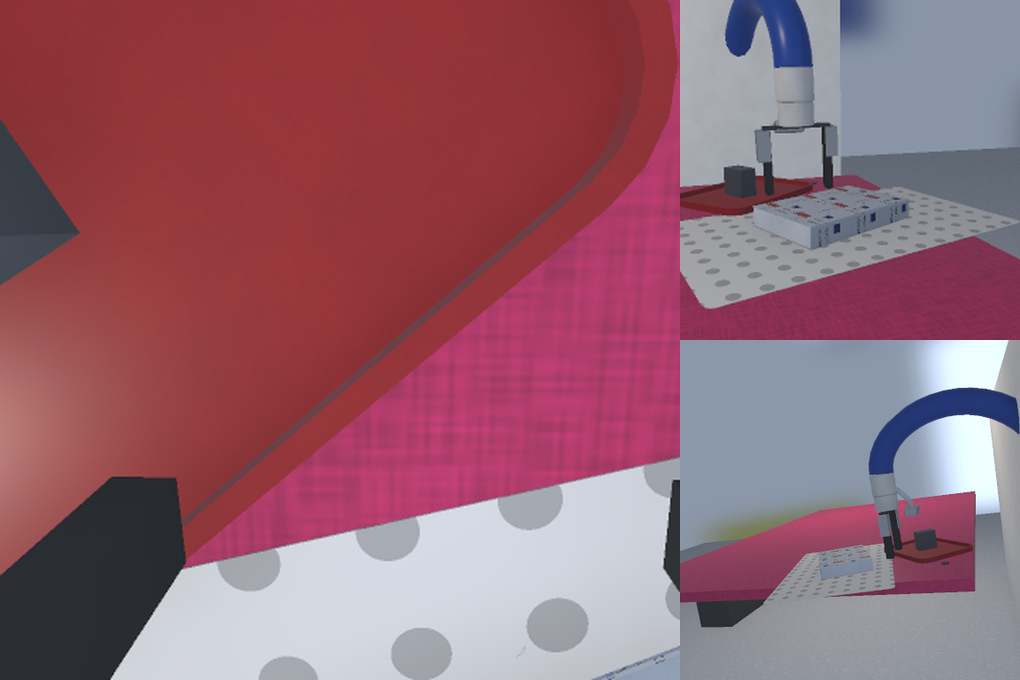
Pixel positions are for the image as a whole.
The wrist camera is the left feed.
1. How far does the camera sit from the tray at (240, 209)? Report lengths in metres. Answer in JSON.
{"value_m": 0.118}
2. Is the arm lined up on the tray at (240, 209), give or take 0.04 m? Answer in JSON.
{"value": false}
